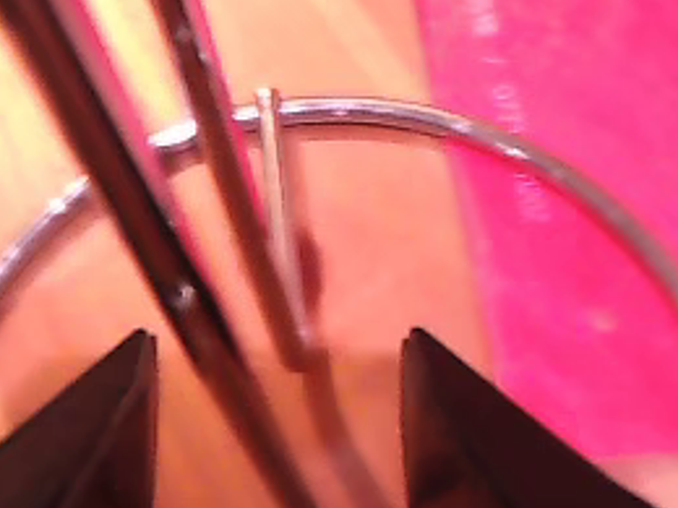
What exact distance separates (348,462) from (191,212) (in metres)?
0.054

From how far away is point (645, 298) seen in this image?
0.203 m

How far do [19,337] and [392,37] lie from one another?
9.0 centimetres

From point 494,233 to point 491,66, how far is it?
1.34 inches

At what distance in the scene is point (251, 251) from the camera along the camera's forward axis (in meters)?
0.207

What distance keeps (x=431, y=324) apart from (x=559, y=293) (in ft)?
0.073

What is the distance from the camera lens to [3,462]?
0.326 ft

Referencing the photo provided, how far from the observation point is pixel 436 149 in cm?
21.9

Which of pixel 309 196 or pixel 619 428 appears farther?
pixel 309 196

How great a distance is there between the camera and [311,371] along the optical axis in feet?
0.667

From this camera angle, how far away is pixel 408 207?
214 mm

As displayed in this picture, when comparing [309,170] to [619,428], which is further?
[309,170]

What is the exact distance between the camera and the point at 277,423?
0.198 metres

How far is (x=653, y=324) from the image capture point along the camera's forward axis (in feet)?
0.658

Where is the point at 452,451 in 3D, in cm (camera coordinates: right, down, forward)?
(1.0, 1.7, 10.8)

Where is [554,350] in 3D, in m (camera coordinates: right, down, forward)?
(0.035, 0.016, 0.201)

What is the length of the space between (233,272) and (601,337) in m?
0.063

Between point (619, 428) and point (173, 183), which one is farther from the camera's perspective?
point (173, 183)

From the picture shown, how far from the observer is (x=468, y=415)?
0.111 meters

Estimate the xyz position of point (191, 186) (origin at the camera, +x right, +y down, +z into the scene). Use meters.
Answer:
(-0.027, -0.013, 0.219)
